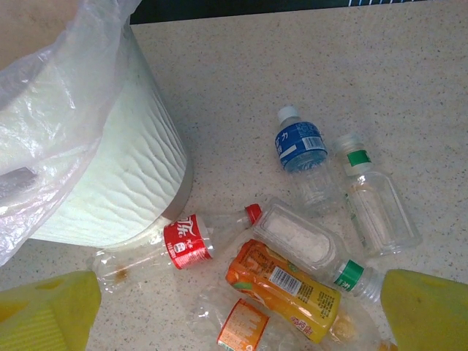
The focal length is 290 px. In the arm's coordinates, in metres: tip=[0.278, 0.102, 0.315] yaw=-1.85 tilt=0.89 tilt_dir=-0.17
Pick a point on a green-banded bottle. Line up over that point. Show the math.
Green-banded bottle: pixel (369, 197)
Spot straight below the gripper: (270, 300)
Offset right in the picture: about 0.126 m
Offset up in the picture: about 0.113 m
Picture right, in the arm's axes = (cos(yaw), sin(yaw)) = (cos(-1.85), sin(-1.85)) = (-0.276, -0.961)
Picture up, in the arm's axes = (-sin(yaw), cos(yaw)) = (0.961, -0.276)
Move = offset right * picture right + offset up * picture up = 0.126 * (-0.276, -0.961) + 0.113 * (0.961, -0.276) = (0.074, -0.152) m
Target = tip + move = (0.278, 0.102) + (0.074, -0.152) = (0.352, -0.050) m
Length of the move = sqrt(0.074^2 + (-0.152)^2) = 0.169 m
Already lined up (within 0.02 m)? 0.169 >= 0.02, so no
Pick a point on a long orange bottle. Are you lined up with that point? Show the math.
Long orange bottle: pixel (285, 285)
Spot straight below the gripper: (270, 300)
Offset right in the picture: about 0.017 m
Offset up in the picture: about 0.015 m
Picture right, in the arm's axes = (cos(yaw), sin(yaw)) = (cos(-1.85), sin(-1.85)) = (-0.276, -0.961)
Picture up, in the arm's axes = (-sin(yaw), cos(yaw)) = (0.961, -0.276)
Move = offset right * picture right + offset up * picture up = 0.017 * (-0.276, -0.961) + 0.015 * (0.961, -0.276) = (0.010, -0.020) m
Target = tip + move = (0.278, 0.102) + (0.010, -0.020) = (0.288, 0.082) m
Length of the move = sqrt(0.010^2 + (-0.020)^2) = 0.022 m
Lined up (within 0.02 m)? 0.022 >= 0.02, so no
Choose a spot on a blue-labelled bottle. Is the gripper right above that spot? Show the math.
Blue-labelled bottle: pixel (301, 146)
Spot straight below the gripper: (270, 300)
Offset right in the picture: about 0.051 m
Offset up in the picture: about 0.184 m
Picture right, in the arm's axes = (cos(yaw), sin(yaw)) = (cos(-1.85), sin(-1.85)) = (-0.276, -0.961)
Picture up, in the arm's axes = (-sin(yaw), cos(yaw)) = (0.961, -0.276)
Move = offset right * picture right + offset up * picture up = 0.051 * (-0.276, -0.961) + 0.184 * (0.961, -0.276) = (0.163, -0.100) m
Target = tip + move = (0.278, 0.102) + (0.163, -0.100) = (0.441, 0.002) m
Length of the move = sqrt(0.163^2 + (-0.100)^2) = 0.191 m
Lined up (within 0.02 m)? 0.191 >= 0.02, so no
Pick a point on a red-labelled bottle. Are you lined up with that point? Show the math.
Red-labelled bottle: pixel (189, 241)
Spot straight below the gripper: (270, 300)
Offset right in the picture: about -0.095 m
Offset up in the picture: about 0.067 m
Picture right, in the arm's axes = (cos(yaw), sin(yaw)) = (cos(-1.85), sin(-1.85)) = (-0.276, -0.961)
Picture up, in the arm's axes = (-sin(yaw), cos(yaw)) = (0.961, -0.276)
Move = offset right * picture right + offset up * picture up = -0.095 * (-0.276, -0.961) + 0.067 * (0.961, -0.276) = (0.091, 0.073) m
Target = tip + move = (0.278, 0.102) + (0.091, 0.073) = (0.369, 0.175) m
Length of the move = sqrt(0.091^2 + 0.073^2) = 0.117 m
Lined up (within 0.02 m)? 0.117 >= 0.02, so no
